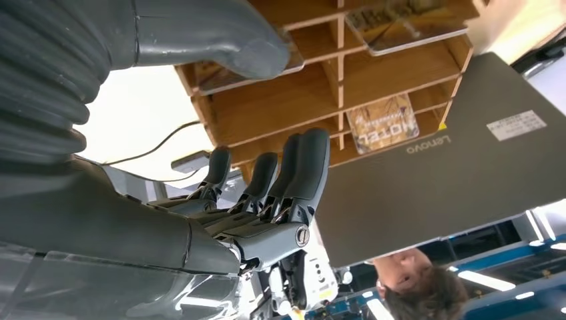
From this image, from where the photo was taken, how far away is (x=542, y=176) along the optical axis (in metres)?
0.340

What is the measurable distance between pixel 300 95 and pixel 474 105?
31.6cm

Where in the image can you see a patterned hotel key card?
[383,124]

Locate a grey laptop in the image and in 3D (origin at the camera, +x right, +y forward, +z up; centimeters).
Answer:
(434, 181), at (19.3, 36.2, -2.2)

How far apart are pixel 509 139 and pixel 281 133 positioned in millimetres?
324

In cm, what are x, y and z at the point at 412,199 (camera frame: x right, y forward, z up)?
(16.2, 35.6, -4.5)

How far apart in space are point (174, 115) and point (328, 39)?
260mm

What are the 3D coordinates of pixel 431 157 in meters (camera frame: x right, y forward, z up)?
(0.197, 0.379, 0.008)

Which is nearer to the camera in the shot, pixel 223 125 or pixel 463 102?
pixel 223 125

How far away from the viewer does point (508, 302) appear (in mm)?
3575

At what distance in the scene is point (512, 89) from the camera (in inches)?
16.07

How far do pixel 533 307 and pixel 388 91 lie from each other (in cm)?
475.2

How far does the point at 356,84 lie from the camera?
0.752 feet

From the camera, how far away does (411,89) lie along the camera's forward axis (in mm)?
225

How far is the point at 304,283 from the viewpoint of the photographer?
1.951m

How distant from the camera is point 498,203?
1.096 feet

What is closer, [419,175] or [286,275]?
[419,175]

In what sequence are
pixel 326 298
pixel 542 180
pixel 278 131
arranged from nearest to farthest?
1. pixel 278 131
2. pixel 542 180
3. pixel 326 298

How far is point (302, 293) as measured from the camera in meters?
1.954
